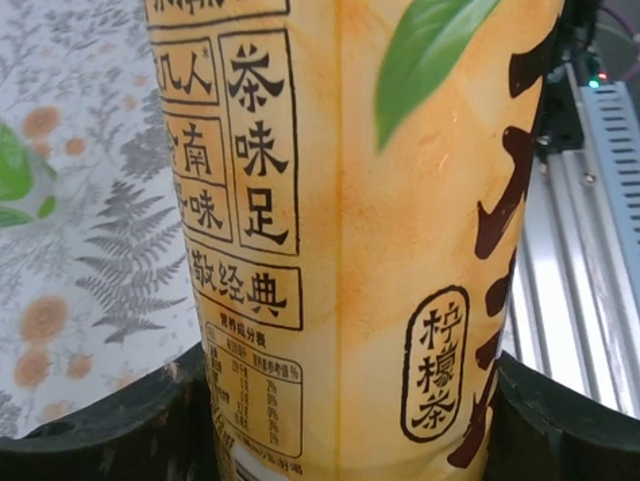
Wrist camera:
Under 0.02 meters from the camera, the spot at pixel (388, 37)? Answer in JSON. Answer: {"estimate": false}
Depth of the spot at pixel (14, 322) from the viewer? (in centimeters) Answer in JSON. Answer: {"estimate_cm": 44}
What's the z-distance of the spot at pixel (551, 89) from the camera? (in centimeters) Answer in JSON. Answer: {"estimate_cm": 46}
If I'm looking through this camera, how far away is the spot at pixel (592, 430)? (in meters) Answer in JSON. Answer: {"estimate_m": 0.07}
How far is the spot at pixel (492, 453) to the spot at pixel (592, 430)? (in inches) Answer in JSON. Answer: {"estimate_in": 1}
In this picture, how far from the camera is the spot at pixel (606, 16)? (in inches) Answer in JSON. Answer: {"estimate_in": 20}
